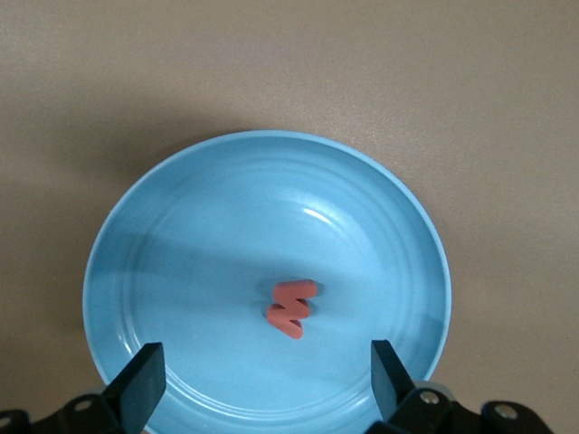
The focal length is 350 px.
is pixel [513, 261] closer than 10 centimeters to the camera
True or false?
False
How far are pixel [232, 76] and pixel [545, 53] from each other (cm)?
17.2
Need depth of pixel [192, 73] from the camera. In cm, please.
18.3
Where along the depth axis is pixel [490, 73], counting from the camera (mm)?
192
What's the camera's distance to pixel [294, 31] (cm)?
18.2
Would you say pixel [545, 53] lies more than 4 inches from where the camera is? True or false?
True
